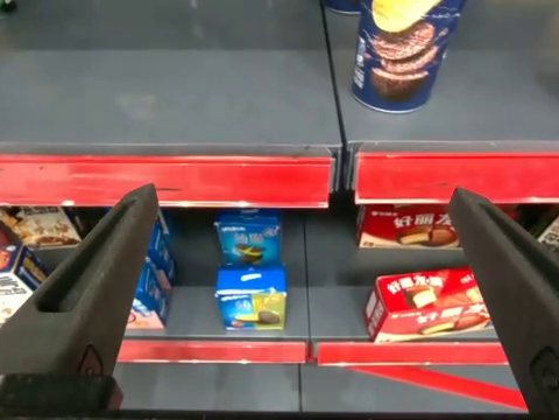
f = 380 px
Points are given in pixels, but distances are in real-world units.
Pixel (174,195) and pixel (264,179) are 75 mm apart.
The camera depth at pixel (126,93) is 342 mm.
The distance from the camera to pixel (7,154) is 298 mm.
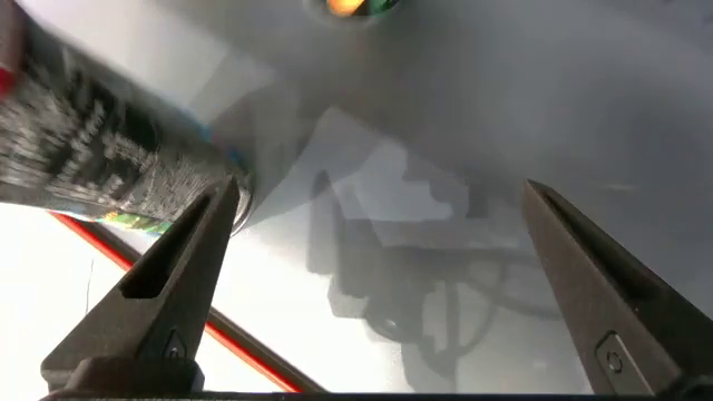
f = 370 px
Pixel (98,335) and pixel (341,339) are 167 mm apart.
The camera depth at pixel (98,335) is 68 mm.
The distance from the camera to pixel (341,339) is 219 mm.
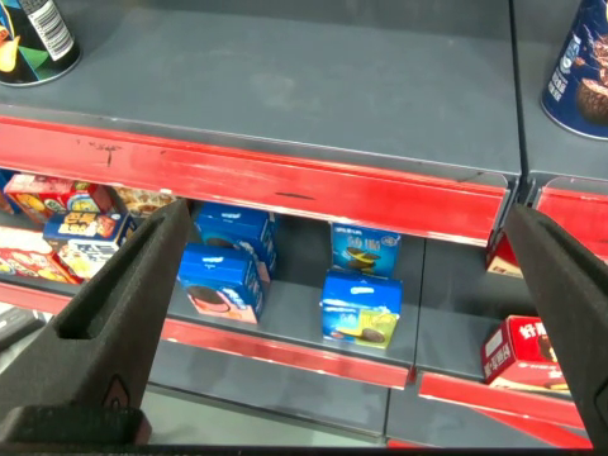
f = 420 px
Pixel (271,348) and pixel (300,288) are 107 mm apart.
The camera depth at pixel (79,42) is 359 mm.
The distance from the camera to pixel (475,288) is 662 mm.
